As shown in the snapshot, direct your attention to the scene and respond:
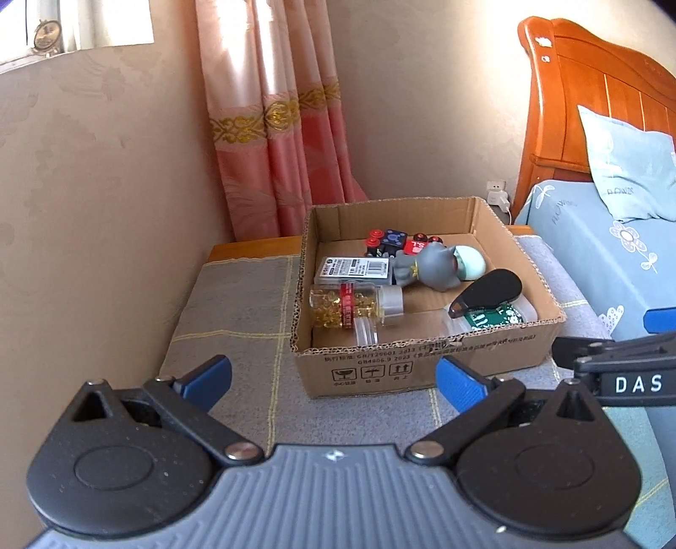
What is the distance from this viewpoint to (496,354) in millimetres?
253

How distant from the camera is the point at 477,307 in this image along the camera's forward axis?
10.77 inches

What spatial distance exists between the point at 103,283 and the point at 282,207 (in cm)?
37.2

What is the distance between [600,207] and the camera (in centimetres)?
73.5

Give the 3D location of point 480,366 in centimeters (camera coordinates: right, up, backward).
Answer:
(13.6, -7.6, -26.4)

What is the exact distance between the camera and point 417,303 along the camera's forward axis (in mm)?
349

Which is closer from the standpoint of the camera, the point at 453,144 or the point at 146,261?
the point at 146,261

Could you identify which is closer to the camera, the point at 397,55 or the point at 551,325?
the point at 551,325

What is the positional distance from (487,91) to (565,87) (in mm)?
301

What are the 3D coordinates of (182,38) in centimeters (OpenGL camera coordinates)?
(-24.5, 39.6, -34.4)

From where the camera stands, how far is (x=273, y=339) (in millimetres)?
347

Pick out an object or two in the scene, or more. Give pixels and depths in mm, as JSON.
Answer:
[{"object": "flat silver pack", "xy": [352, 270], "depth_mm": 364}, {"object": "black brush", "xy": [490, 291], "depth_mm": 279}, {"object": "grey mat", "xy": [237, 304], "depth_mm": 387}, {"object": "grey zombie toy", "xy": [427, 263], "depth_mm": 329}, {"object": "pink curtain", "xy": [275, 126], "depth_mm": 465}, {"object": "cardboard box", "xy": [422, 359], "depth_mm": 249}]

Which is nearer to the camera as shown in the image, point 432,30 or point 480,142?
point 432,30

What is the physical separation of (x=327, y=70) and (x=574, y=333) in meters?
0.713

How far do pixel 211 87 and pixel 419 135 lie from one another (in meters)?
0.802

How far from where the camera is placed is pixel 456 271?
13.13 inches

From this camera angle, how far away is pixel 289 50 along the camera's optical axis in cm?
43.1

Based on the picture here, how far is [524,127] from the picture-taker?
93.7 cm
